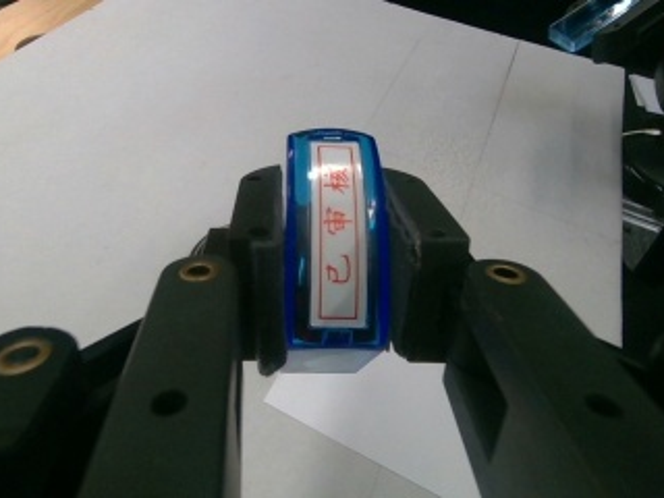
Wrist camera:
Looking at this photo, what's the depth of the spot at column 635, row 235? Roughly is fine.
About 1.08 m.
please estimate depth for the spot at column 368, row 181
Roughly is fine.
About 0.10 m.
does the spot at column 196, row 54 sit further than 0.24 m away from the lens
Yes.
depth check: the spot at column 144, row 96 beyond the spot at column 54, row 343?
Yes.
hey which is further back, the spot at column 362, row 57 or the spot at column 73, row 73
The spot at column 362, row 57.
